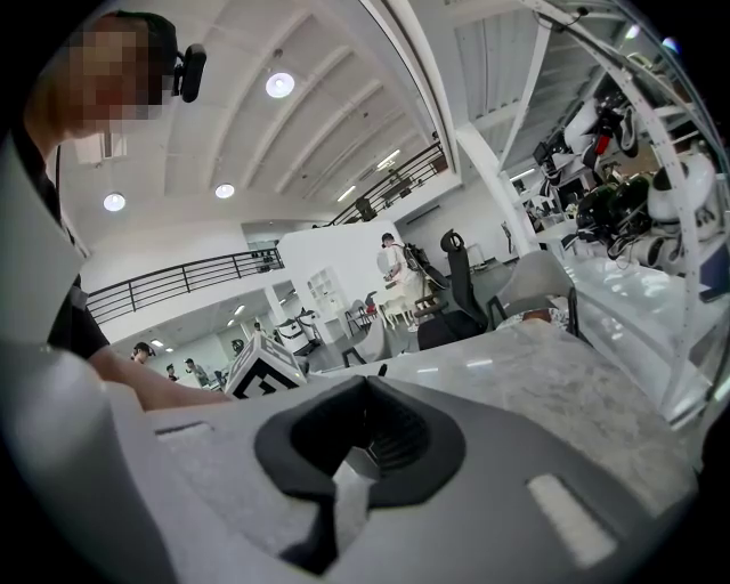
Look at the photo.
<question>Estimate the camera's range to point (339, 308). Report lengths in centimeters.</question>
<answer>Close to 469.9 cm.</answer>
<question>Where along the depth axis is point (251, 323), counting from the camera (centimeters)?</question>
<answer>Depth: 691.9 cm.</answer>
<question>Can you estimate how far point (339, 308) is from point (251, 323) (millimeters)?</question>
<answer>They're about 5049 mm apart.</answer>
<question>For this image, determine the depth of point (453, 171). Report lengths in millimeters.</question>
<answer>Its depth is about 3607 mm.</answer>
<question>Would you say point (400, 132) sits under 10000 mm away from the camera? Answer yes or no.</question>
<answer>yes</answer>
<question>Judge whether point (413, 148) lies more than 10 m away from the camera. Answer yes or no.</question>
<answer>no</answer>
